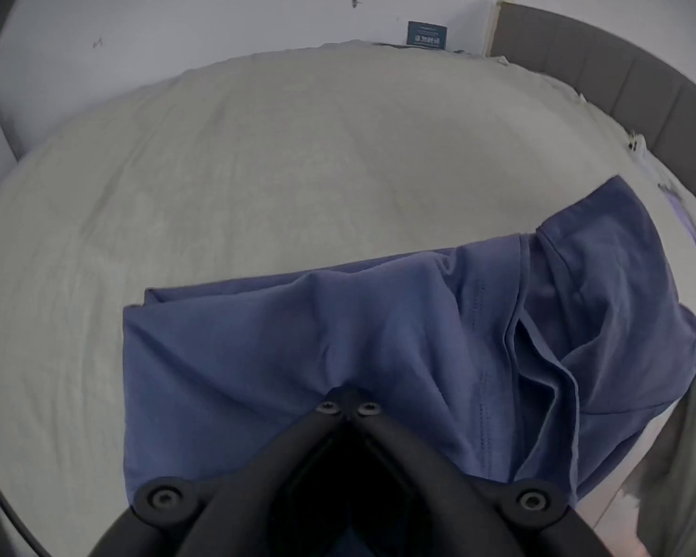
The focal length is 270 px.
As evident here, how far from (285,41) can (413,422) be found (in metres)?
1.112

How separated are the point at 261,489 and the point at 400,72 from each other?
0.567m

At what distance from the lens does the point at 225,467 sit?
0.289 ft

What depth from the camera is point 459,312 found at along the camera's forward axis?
124 mm

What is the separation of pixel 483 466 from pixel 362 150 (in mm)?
245

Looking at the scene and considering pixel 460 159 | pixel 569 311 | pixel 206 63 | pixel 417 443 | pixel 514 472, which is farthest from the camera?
pixel 206 63

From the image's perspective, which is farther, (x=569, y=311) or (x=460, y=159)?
(x=460, y=159)

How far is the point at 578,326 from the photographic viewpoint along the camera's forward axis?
0.117 m

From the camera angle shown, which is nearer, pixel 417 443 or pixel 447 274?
pixel 417 443

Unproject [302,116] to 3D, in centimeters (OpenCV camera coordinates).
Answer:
(-5.1, -18.2, 26.2)

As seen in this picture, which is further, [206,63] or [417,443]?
[206,63]

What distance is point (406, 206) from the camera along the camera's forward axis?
0.606 feet

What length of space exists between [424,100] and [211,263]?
344 mm

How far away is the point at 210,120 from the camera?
0.266m

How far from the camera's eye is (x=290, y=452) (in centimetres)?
6.6

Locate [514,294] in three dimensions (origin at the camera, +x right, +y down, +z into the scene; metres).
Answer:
(0.084, 0.009, 0.119)

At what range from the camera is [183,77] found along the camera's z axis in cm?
50.8

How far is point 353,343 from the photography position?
0.112 metres

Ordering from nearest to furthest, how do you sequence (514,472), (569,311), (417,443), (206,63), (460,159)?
(417,443) → (514,472) → (569,311) → (460,159) → (206,63)

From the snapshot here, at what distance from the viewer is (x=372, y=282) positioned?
0.118 metres

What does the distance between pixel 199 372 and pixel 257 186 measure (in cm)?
14.2

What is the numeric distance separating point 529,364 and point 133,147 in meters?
0.447

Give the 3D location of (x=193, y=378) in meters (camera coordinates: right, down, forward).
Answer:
(-0.071, 0.046, 0.106)
